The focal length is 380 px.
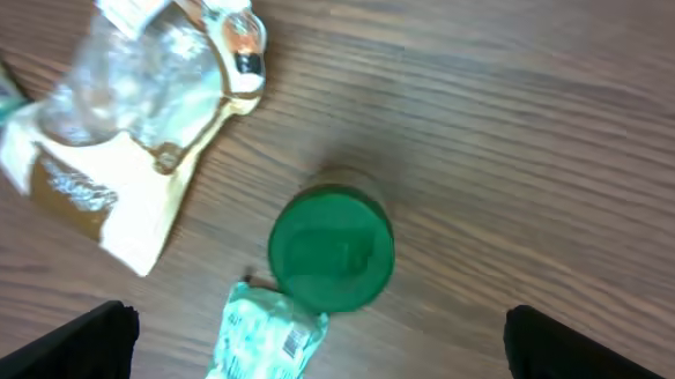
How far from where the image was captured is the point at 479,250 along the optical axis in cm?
27.1

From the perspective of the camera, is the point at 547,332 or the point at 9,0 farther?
the point at 9,0

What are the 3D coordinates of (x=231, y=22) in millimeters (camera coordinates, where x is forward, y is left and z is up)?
(221, 63, 100)

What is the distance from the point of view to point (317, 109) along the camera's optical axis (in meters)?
0.26

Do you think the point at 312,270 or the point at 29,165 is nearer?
the point at 312,270

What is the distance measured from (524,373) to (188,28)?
0.766 feet

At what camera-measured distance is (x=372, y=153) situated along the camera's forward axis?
26.4 centimetres

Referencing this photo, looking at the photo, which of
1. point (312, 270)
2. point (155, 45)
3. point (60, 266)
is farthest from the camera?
point (60, 266)

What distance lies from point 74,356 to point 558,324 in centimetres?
9.9

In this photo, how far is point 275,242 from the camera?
0.626ft

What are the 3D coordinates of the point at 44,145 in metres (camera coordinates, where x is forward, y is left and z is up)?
(0.250, 0.202, 0.031)

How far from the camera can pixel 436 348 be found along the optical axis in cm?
28.8

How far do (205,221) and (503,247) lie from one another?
22.0 centimetres

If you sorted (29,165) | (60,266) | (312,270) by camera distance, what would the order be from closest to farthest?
(312,270) → (29,165) → (60,266)

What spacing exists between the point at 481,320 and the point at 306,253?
0.17 meters

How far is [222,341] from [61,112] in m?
0.20

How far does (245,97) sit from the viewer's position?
0.776 feet

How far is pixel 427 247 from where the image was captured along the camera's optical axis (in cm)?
27.4

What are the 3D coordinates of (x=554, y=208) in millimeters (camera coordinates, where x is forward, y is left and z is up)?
(260, -149, -13)

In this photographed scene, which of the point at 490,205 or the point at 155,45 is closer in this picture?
the point at 155,45

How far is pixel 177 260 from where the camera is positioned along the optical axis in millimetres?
294

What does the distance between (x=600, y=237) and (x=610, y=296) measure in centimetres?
4.5

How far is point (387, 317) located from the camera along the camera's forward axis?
0.941ft
